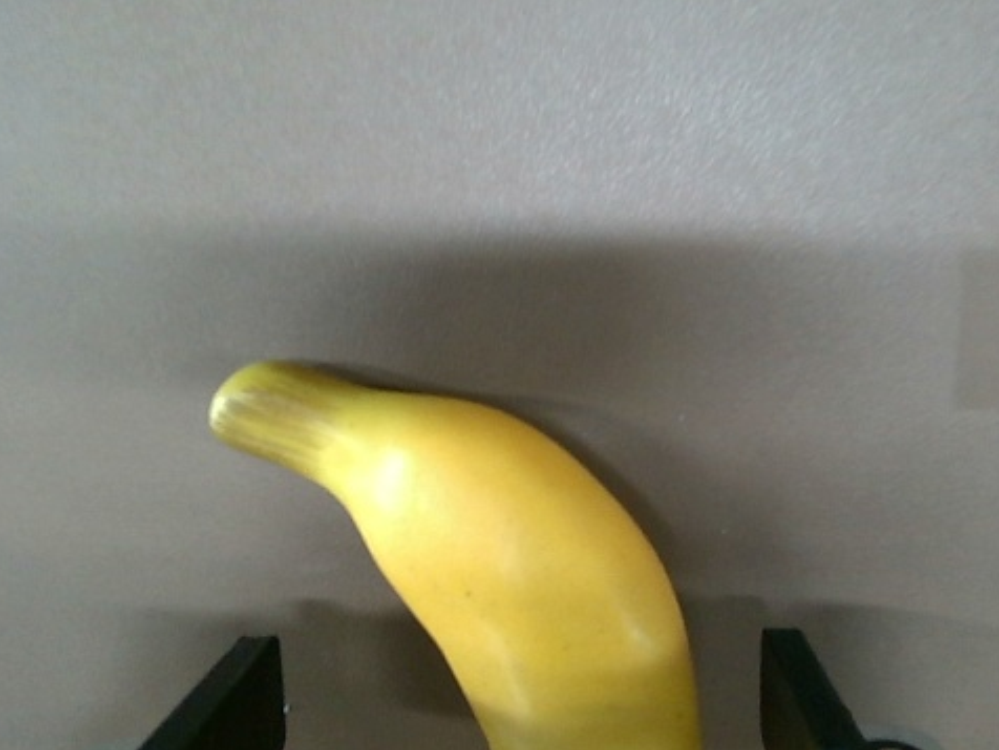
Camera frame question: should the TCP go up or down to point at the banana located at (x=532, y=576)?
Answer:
Nudge it up.
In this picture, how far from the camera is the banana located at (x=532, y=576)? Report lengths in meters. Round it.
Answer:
That's 0.13 meters.
